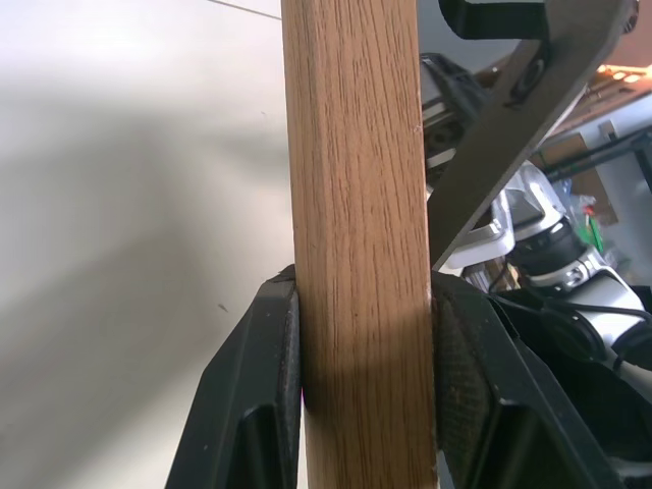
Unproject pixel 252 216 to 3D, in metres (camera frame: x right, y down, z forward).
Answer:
(-0.050, -0.020, 0.281)

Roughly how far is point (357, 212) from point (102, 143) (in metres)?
0.18

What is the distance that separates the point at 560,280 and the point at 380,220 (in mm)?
304

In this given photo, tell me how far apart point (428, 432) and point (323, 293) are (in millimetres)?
34

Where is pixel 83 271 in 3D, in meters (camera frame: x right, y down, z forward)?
(-0.109, 0.012, 0.181)

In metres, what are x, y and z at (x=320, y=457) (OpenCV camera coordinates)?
(-0.001, 0.044, 0.083)

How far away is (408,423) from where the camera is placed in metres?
0.08

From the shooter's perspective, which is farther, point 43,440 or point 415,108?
point 43,440

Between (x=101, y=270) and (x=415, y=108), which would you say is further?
(x=101, y=270)

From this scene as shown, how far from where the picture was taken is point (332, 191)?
0.09 meters

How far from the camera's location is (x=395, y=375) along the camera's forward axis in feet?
0.26

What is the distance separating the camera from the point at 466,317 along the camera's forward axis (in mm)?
75

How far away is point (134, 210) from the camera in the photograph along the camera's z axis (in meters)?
0.21

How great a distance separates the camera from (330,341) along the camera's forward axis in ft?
0.26

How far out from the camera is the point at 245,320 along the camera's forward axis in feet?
0.26

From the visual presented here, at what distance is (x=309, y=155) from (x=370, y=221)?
0.02m

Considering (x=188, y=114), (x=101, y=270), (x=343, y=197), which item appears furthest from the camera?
(x=188, y=114)

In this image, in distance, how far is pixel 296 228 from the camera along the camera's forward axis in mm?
94

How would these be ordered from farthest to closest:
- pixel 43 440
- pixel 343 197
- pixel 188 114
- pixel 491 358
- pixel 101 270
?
pixel 188 114, pixel 101 270, pixel 43 440, pixel 343 197, pixel 491 358

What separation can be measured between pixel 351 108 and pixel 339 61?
0.01 metres

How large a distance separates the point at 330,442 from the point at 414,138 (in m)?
0.07

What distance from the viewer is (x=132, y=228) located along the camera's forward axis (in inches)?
8.17
